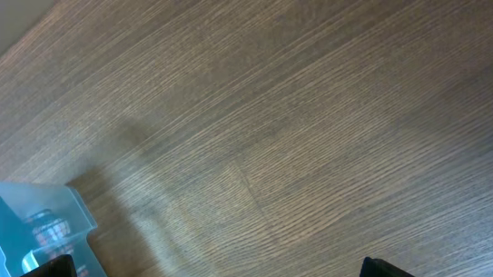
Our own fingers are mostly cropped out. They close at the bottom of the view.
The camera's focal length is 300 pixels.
### How far does the container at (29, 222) sit from the gripper fingertips (meters)?
0.28 m

